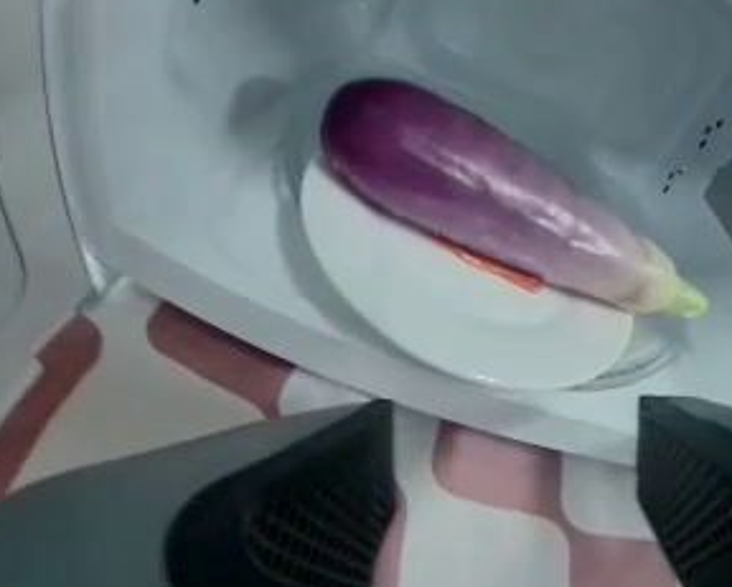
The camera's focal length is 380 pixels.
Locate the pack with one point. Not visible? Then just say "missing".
missing
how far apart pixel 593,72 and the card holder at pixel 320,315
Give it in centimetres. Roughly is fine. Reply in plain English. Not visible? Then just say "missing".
missing
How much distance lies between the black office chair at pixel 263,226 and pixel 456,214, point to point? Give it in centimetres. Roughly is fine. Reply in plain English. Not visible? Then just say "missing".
missing
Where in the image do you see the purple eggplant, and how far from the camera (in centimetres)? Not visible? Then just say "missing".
476,189, 12 cm
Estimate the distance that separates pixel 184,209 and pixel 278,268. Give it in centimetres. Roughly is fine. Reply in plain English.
Straight line: 4 cm.
